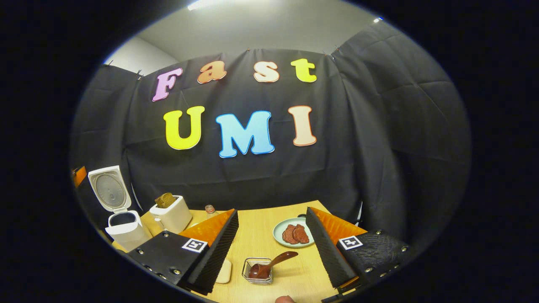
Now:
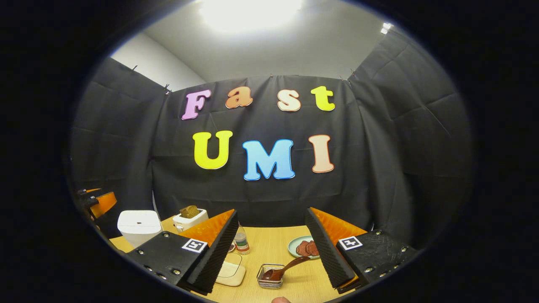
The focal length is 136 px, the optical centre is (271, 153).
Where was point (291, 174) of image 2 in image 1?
[270, 148]
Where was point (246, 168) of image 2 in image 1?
[221, 144]
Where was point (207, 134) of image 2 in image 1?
[178, 112]
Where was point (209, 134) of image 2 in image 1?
[180, 112]
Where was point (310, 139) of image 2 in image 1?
[290, 110]
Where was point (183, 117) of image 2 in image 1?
[154, 98]
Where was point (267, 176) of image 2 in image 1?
[244, 151]
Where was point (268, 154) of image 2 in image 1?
[244, 127]
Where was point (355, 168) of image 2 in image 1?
[339, 142]
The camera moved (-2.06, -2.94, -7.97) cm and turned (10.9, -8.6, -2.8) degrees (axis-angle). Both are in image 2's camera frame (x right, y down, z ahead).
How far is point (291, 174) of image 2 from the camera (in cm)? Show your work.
Same point in image 1: (270, 148)
Lens distortion: small
Corrected for the turn = (270, 148) rotated by (-10.9, 8.6, 2.8) degrees = (290, 175)
Parallax in x = 290 - 291 = -1 px, too small to triangulate
Estimated depth: about 89.6 cm
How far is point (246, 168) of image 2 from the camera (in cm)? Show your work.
Same point in image 1: (221, 144)
Lens distortion: small
Corrected for the turn = (221, 144) rotated by (-10.9, 8.6, 2.8) degrees = (243, 168)
Parallax in x = 243 - 246 = -3 px, too small to triangulate
Estimated depth: about 93.2 cm
